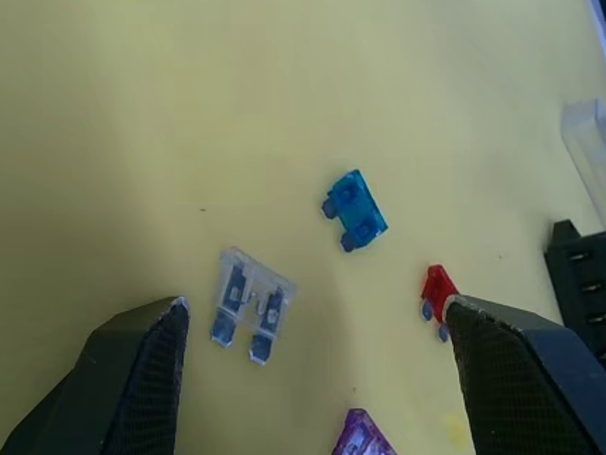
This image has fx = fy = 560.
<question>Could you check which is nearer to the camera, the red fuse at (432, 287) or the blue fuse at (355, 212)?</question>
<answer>I'd say the blue fuse.</answer>
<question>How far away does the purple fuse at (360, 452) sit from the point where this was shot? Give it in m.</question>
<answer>It's 0.121 m away.</answer>
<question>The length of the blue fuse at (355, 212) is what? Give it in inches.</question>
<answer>I'd guess 0.7 in.</answer>
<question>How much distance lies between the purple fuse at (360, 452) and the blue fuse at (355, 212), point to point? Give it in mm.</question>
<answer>That's roughly 56 mm.</answer>
